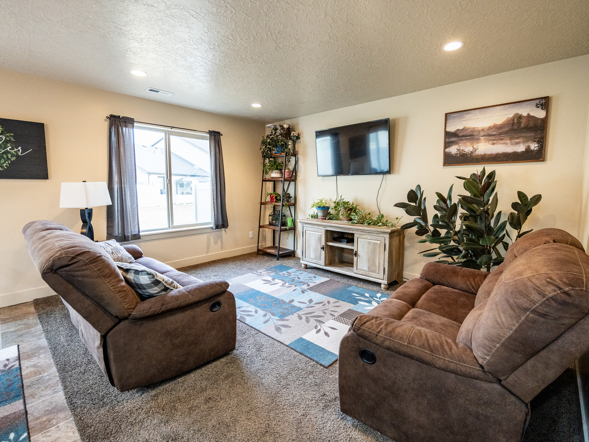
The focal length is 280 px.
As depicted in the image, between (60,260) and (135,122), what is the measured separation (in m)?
3.11

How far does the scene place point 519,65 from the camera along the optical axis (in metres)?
2.62

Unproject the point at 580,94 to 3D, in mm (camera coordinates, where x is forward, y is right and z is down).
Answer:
(2424, 2598, -1147)

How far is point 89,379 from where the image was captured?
1.96 metres

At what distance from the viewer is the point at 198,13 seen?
192cm

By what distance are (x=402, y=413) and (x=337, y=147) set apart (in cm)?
351

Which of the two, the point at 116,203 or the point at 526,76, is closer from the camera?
the point at 526,76

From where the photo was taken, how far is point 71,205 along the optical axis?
305 cm

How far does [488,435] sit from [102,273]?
6.35ft

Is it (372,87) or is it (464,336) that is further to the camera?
(372,87)

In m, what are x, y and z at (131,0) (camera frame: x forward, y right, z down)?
(1.81, -1.04, -1.42)

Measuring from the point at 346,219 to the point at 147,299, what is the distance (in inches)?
116

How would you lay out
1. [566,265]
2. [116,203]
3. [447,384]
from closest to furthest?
[566,265] < [447,384] < [116,203]

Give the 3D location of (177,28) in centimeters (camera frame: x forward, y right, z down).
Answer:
(212, -87, -145)

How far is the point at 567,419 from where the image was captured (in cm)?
151

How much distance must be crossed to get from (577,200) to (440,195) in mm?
1172

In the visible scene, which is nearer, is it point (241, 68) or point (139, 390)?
point (139, 390)

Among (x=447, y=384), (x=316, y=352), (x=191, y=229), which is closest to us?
(x=447, y=384)

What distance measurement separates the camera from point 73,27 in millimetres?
2126

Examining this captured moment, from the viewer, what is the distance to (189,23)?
6.73 feet

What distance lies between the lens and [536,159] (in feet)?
8.79

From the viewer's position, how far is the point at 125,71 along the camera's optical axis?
9.69 ft

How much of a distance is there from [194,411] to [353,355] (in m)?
0.99
